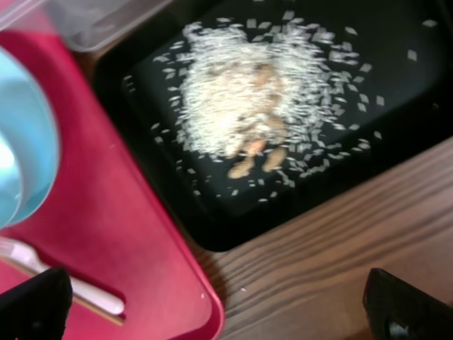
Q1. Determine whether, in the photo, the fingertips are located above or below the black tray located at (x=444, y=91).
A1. Below

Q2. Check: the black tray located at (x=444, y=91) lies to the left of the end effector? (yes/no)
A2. No

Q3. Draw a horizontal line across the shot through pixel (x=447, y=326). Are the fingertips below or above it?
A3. Above

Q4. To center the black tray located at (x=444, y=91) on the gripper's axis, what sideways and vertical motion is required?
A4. Right by 18 centimetres and up by 3 centimetres

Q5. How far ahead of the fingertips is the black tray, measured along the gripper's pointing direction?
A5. 18 centimetres

